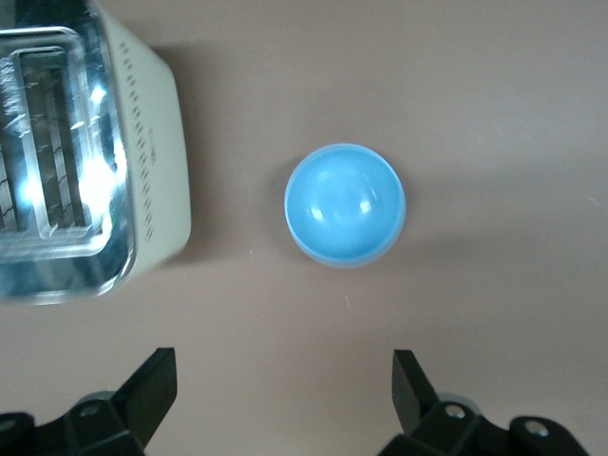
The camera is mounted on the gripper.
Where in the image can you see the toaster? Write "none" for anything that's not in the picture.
(82, 153)
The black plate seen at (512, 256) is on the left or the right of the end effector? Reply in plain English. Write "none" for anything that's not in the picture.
none
